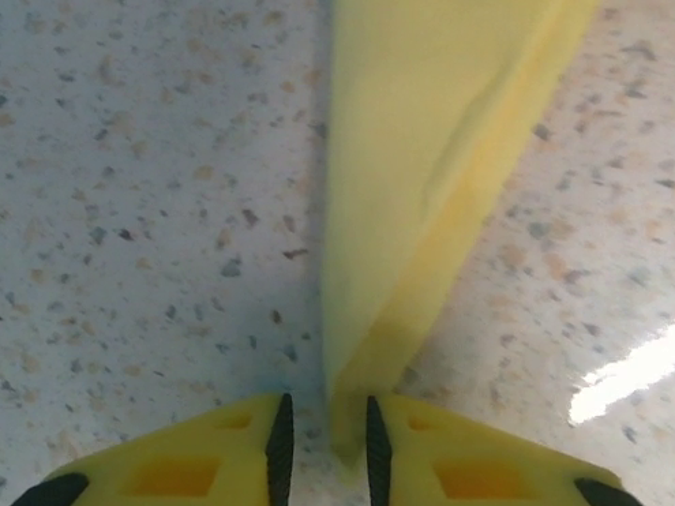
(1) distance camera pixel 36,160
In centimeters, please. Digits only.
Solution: 10
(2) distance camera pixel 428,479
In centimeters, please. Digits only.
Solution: 6
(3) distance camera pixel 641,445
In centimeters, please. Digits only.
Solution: 9
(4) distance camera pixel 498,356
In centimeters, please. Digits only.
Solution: 9
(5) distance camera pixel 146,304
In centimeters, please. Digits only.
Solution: 10
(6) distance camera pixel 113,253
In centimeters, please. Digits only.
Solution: 10
